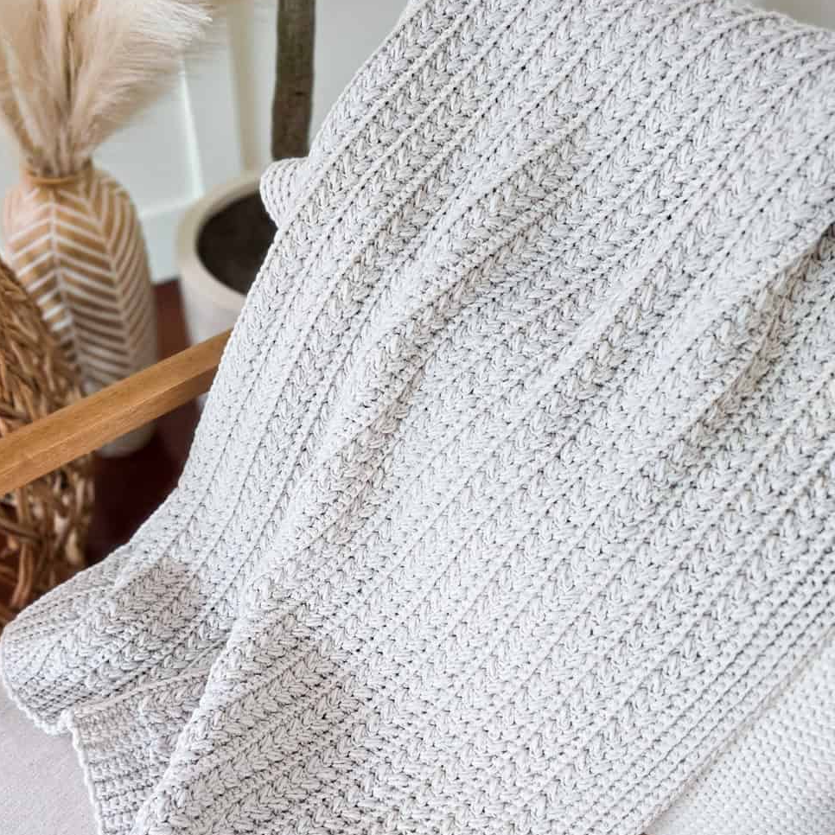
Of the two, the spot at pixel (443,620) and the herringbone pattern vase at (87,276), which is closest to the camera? The spot at pixel (443,620)
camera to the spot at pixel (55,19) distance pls About 118.5 cm
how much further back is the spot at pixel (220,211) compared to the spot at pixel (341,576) About 43.8 cm
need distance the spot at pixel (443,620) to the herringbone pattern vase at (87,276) About 60.7 cm
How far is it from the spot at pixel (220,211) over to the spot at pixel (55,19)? About 32.7 cm
